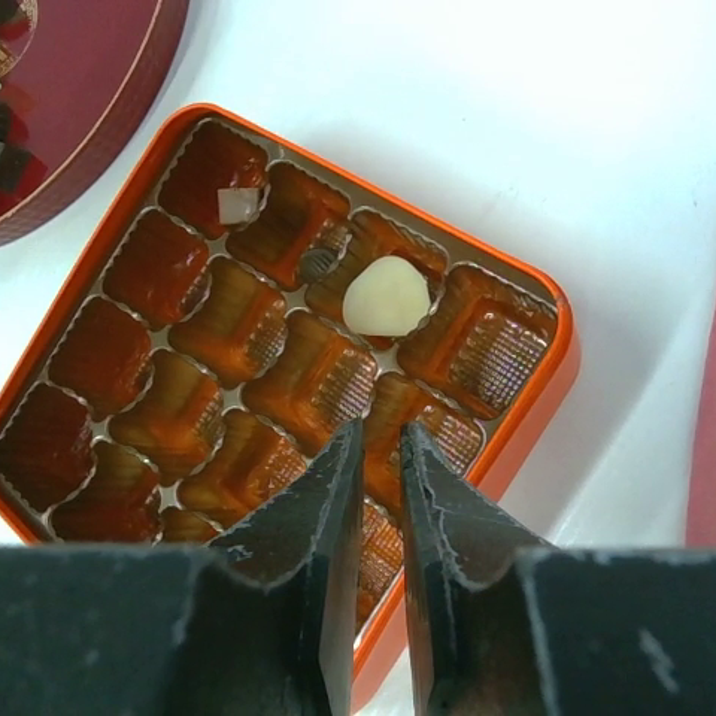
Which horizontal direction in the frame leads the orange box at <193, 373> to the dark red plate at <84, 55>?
Left.
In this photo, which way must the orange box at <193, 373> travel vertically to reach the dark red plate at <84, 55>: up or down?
Up.
